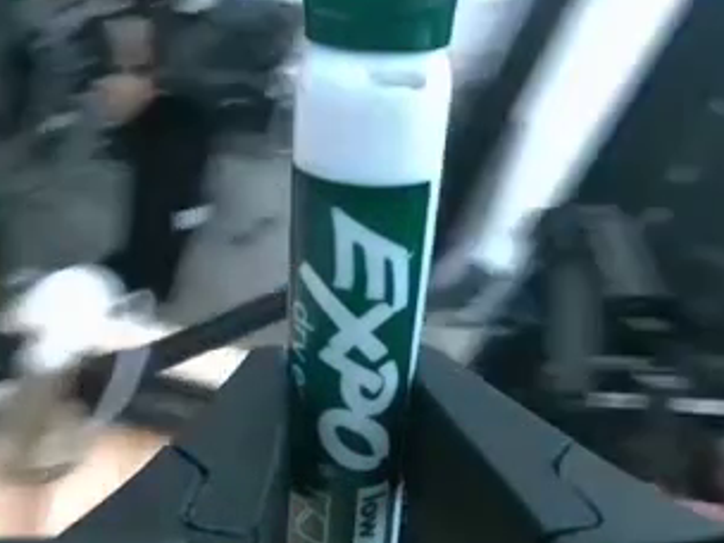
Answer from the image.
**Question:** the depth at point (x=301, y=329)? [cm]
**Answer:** 8.9 cm

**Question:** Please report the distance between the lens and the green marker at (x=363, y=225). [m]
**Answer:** 0.081 m

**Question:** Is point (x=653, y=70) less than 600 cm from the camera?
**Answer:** yes

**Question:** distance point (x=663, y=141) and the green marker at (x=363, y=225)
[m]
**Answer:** 2.829 m

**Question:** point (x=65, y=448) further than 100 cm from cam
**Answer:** no

